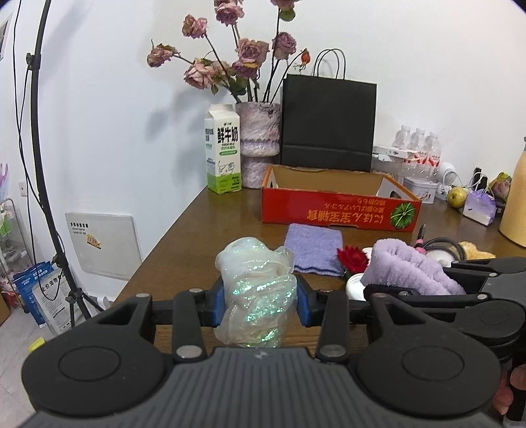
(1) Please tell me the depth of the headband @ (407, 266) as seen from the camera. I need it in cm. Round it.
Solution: About 17 centimeters.
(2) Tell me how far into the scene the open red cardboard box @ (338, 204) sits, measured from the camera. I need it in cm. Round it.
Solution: About 45 centimeters.
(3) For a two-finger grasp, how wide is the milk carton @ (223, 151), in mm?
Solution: About 93 millimeters.
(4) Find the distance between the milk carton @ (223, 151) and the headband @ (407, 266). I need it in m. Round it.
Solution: About 0.53 meters.
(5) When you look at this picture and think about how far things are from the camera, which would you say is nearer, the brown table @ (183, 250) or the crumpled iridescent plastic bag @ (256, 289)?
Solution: The crumpled iridescent plastic bag.
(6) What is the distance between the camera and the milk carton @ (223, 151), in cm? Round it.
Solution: About 61 centimeters.
